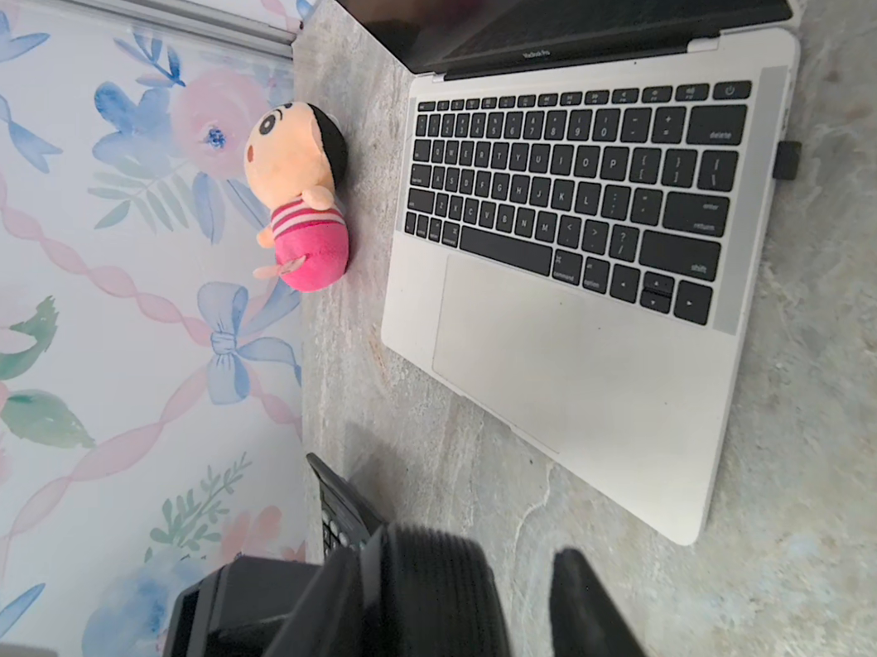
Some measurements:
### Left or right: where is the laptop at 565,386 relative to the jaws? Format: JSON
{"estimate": "right"}

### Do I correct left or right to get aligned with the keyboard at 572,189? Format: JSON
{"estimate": "right"}

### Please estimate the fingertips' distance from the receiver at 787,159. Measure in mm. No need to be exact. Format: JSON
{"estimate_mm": 209}

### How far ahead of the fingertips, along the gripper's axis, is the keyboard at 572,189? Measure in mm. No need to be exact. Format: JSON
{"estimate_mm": 241}

